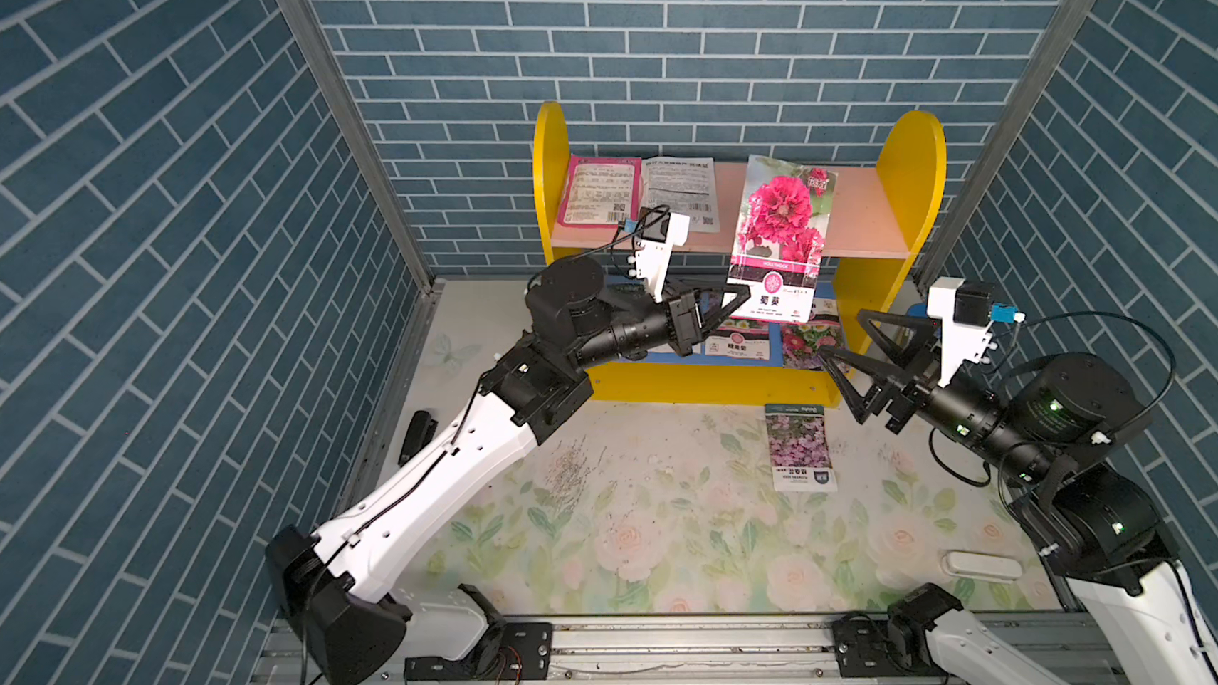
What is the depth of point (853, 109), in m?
0.956
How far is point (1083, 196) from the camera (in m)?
0.816
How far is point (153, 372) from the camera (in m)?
0.587
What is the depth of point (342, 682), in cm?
41.6
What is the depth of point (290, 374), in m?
0.808
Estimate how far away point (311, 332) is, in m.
0.861
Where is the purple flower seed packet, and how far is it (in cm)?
(801, 458), 94.1 cm
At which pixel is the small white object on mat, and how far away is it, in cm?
(969, 564), 80.1 cm
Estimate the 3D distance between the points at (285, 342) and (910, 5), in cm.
109.6
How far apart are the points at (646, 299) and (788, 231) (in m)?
0.178
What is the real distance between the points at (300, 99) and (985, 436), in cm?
105.0
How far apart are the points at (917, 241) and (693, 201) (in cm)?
30.7
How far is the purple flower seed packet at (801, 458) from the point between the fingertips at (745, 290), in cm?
48.8
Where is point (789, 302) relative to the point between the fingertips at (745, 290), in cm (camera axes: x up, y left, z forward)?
-1.2, -5.4, 2.1
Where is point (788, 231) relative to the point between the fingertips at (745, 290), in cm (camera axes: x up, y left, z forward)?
6.6, -4.7, 0.2
